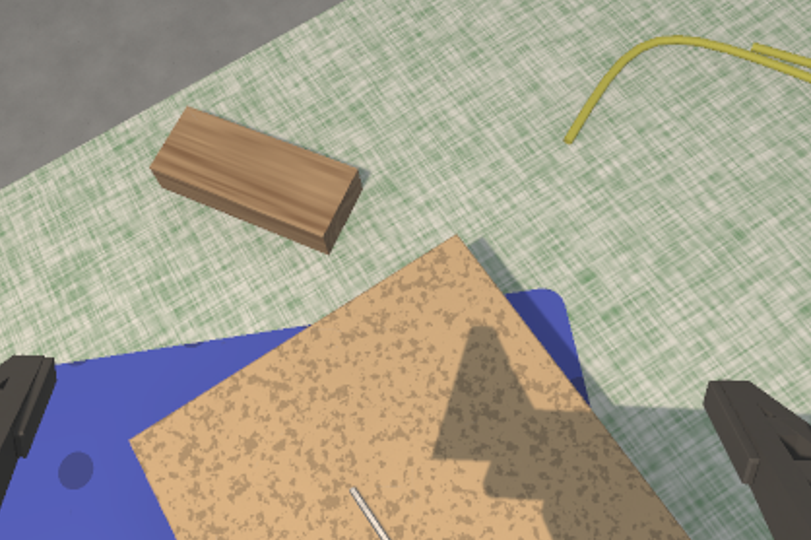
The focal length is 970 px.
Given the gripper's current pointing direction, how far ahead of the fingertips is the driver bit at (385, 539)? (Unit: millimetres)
148 millimeters
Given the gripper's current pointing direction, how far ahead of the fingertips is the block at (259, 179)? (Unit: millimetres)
307 millimeters
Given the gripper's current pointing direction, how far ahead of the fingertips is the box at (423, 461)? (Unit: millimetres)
172 millimeters
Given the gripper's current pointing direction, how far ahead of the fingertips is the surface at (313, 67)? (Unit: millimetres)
383 millimeters
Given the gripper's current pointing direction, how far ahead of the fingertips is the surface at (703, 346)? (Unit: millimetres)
236 millimeters
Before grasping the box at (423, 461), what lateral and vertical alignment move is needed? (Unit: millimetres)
30 millimeters right; 181 millimeters down
